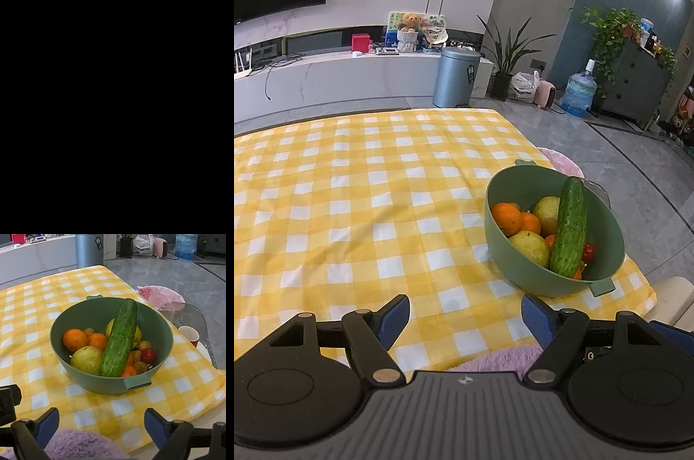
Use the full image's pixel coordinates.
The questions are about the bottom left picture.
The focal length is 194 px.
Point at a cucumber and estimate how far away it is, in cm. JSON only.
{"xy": [120, 338], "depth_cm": 27.9}
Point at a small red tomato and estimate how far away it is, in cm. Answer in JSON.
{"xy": [149, 355], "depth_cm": 32.5}
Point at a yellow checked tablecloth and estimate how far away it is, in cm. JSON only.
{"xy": [2, 336], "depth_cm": 41.1}
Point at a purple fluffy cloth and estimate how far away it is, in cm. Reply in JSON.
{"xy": [79, 444], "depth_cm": 18.6}
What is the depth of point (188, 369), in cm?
34.5
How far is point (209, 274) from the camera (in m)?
1.694
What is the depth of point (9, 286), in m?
1.456
